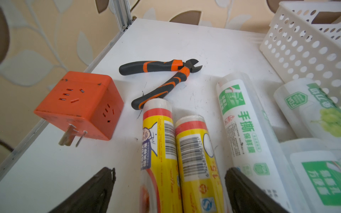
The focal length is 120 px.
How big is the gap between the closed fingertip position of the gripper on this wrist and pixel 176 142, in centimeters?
4.4

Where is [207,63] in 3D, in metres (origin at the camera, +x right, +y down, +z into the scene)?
(0.082, -0.085, 0.257)

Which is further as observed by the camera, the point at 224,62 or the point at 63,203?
the point at 224,62

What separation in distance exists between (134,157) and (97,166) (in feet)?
0.148

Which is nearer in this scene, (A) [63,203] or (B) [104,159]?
(A) [63,203]

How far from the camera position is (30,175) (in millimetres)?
140

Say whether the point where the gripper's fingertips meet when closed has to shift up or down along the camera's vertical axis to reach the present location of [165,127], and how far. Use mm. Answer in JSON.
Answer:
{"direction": "up", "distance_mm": 27}

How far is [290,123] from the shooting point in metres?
0.170

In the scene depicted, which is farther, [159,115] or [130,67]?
[130,67]

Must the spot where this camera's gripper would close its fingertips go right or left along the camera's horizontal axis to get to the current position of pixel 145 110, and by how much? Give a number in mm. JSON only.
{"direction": "left", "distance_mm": 31}

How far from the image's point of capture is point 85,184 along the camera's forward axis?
0.241ft

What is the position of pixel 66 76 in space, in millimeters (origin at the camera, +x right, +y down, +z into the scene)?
(-126, -33, 144)

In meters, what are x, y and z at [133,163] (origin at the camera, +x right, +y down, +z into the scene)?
(-0.045, 0.067, 0.148)

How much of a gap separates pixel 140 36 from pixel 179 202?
33.8 centimetres

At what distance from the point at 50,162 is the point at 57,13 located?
0.248m

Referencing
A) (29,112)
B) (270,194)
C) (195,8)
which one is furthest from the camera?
(195,8)

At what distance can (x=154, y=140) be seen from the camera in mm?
125

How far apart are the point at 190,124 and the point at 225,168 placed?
2.71 inches

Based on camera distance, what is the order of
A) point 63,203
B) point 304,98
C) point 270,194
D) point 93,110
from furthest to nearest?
1. point 304,98
2. point 93,110
3. point 270,194
4. point 63,203

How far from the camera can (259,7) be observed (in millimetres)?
313

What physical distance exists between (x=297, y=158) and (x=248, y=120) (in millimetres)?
54

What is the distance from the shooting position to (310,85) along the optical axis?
0.531ft

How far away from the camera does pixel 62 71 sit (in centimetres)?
25.0

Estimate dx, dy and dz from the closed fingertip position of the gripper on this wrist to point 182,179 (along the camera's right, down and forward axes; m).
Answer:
(0.012, 0.016, 0.021)

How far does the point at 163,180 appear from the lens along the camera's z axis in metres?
0.106

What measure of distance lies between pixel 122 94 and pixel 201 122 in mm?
144

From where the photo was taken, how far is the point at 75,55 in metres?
0.270
